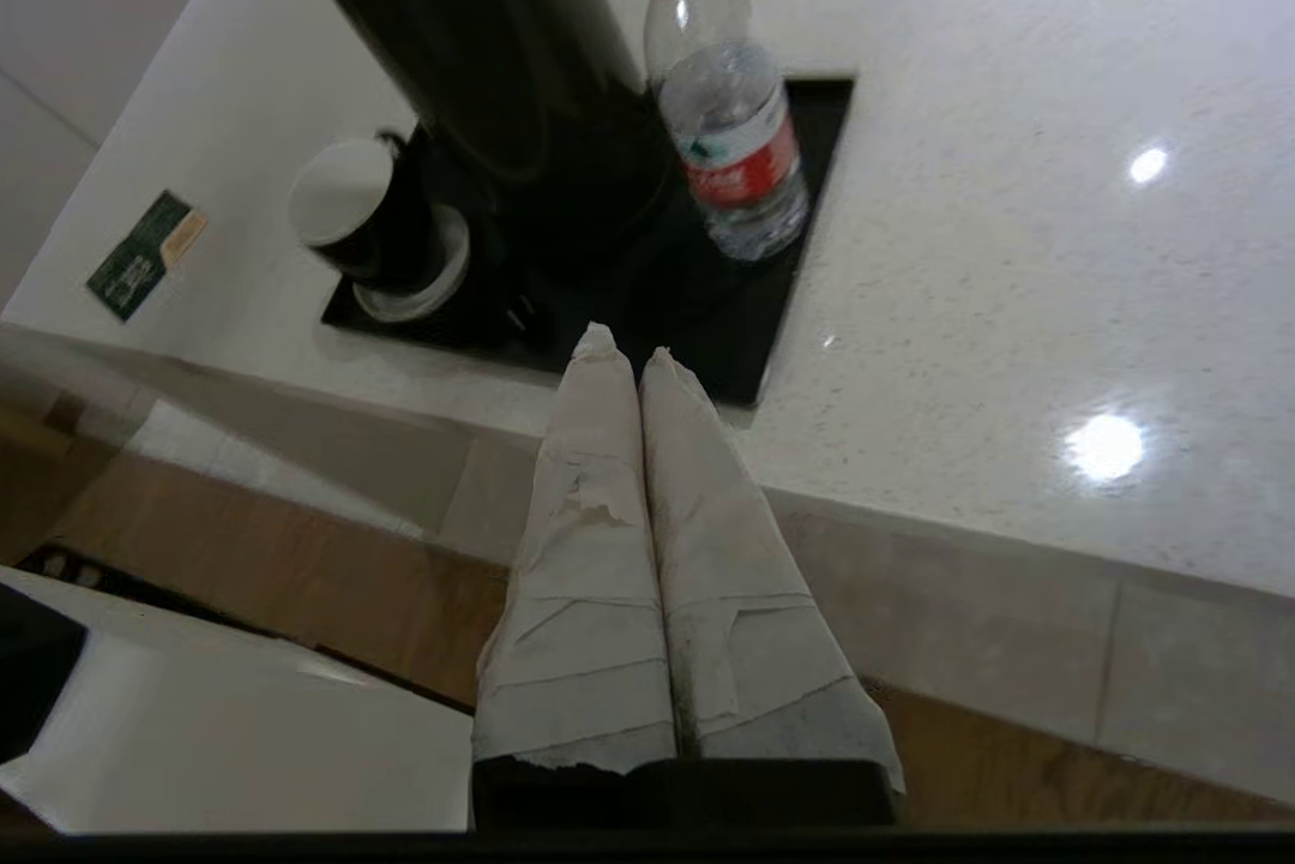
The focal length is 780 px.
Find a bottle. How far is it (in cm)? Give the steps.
Position in the image: (717, 85)
Edge pixels: (673, 142), (786, 98)
Size in pixels = sqrt((786 - 673)^2 + (142 - 98)^2) = 121 px
True size ≈ 6.0 cm
Distance = focal length * true size / size in pixels = 780 * 6.0 / 121 = 38.7 cm
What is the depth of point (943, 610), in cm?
115.9
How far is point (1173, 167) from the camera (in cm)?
41.1
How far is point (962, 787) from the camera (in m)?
1.093
